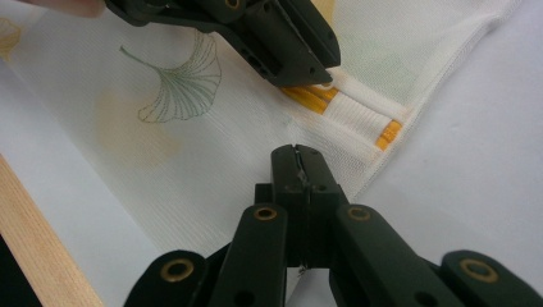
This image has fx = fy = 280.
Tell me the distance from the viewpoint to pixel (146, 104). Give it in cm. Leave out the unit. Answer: 14.1
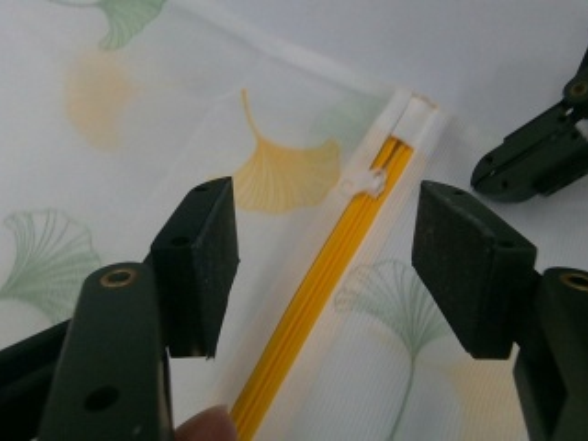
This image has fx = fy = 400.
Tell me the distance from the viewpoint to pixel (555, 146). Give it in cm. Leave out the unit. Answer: 14.5
